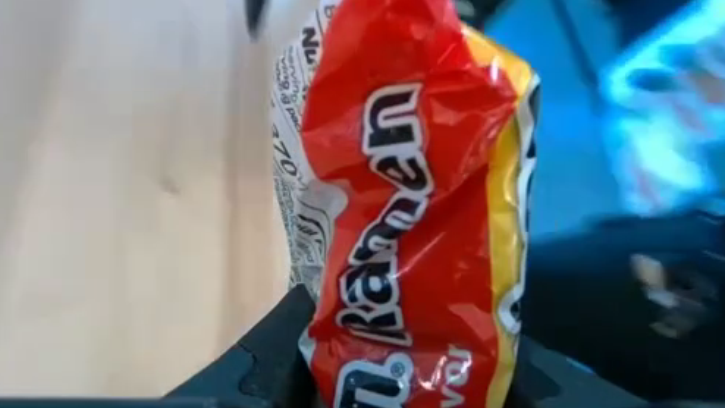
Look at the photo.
The photo places the red-bordered packet at <416, 215> at a depth of 64 mm.
Seen from the camera, the spot at <514, 81> lies at a depth of 65 mm.
A straight line from the spot at <514, 81> to the red-bordered packet at <416, 215> would be 22 mm long.
The spot at <511, 179> lies at roughly 66 mm from the camera.
The distance separating the spot at <438, 279> and the spot at <511, 179> is roughly 17 mm.
Ranking the spot at <279, 250> and the spot at <438, 279> by depth, the farther comes out as the spot at <279, 250>.
